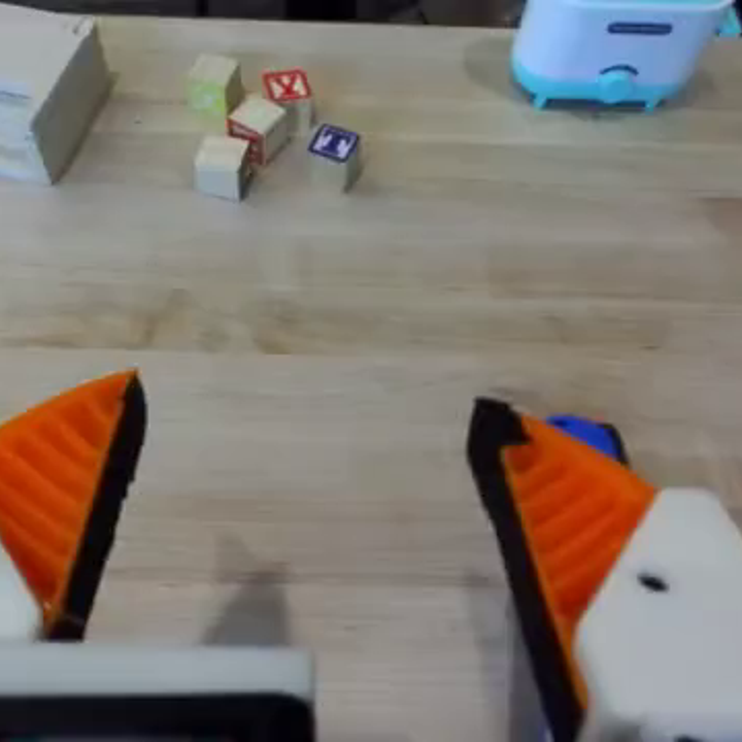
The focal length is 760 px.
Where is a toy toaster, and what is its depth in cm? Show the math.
Pixel: (609, 52)
Endpoints: (512, 54), (699, 54)
Apparent size = 699 - 512 = 187 px
Physical size ≈ 12.6 cm
Depth = focal length * physical size / apparent size = 760 * 12.6 / 187 = 51.2 cm
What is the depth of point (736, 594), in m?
0.12
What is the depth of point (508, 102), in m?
0.57
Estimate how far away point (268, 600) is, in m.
0.38
